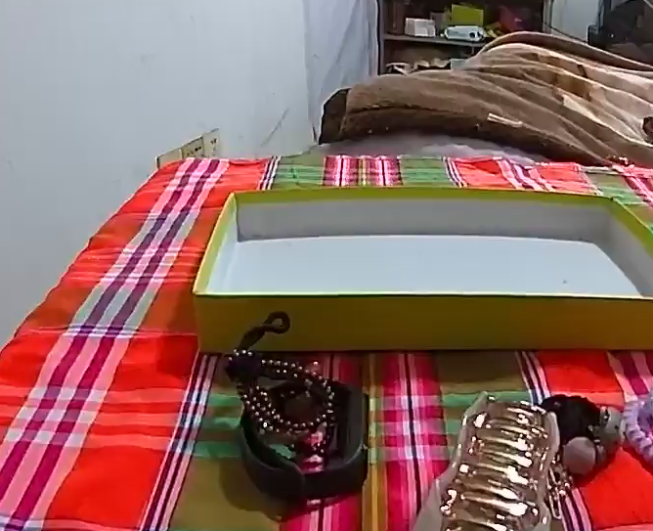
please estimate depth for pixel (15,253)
Looking through the camera, pixel (15,253) is about 94.9 centimeters away.
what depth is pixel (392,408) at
Measured from the camera, pixel (392,408) is 26.2 centimeters away.
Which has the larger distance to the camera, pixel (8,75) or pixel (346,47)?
Depth comparison of pixel (8,75) and pixel (346,47): the farther is pixel (346,47).
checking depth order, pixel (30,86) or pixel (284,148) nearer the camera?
Of pixel (30,86) and pixel (284,148), the lower depth value goes to pixel (30,86).
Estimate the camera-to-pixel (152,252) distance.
Looking through the camera, pixel (152,252) is about 40.6 centimeters away.
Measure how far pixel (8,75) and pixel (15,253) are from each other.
The Euclidean distance from pixel (8,75) to pixel (15,253) measures 31.3 centimeters.
